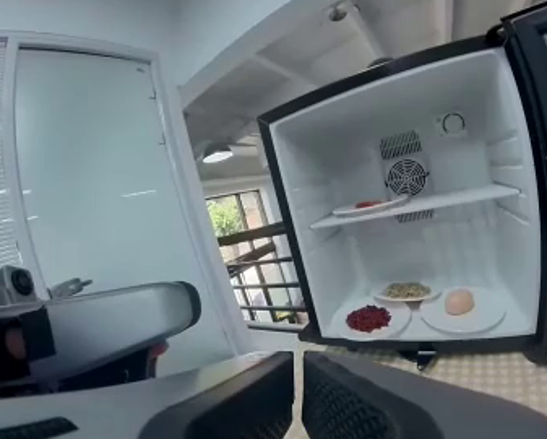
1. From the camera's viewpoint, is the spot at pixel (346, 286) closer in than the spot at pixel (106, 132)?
Yes
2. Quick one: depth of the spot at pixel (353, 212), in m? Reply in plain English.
The distance between the camera and the spot at pixel (353, 212) comes out to 0.42 m.
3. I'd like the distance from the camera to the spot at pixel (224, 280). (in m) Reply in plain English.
The camera depth at the spot at pixel (224, 280) is 1.68 m.
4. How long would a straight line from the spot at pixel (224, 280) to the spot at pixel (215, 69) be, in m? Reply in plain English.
The straight-line distance between the spot at pixel (224, 280) and the spot at pixel (215, 69) is 1.48 m.
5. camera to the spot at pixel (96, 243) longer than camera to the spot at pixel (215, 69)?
No
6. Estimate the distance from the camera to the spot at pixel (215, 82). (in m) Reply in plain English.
Looking through the camera, the spot at pixel (215, 82) is about 1.76 m away.
